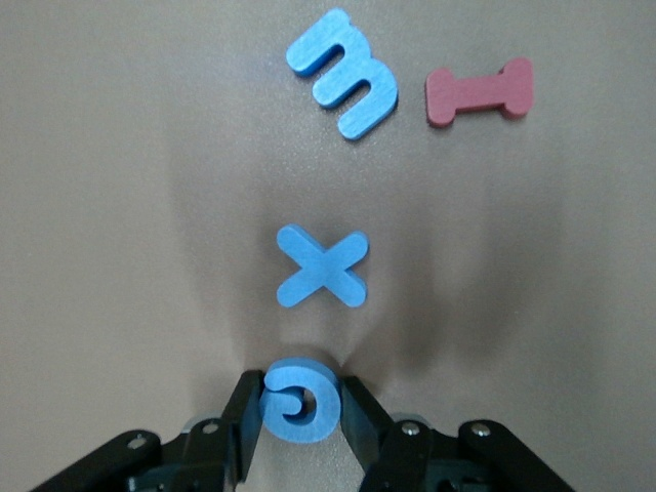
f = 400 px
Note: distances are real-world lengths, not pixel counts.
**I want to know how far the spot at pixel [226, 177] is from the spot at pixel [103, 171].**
0.048 m.

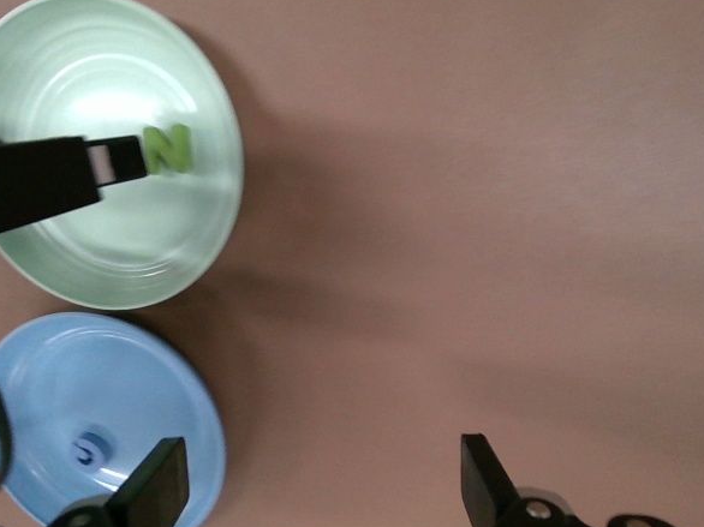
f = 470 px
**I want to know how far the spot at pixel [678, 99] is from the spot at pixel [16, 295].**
0.465 m.

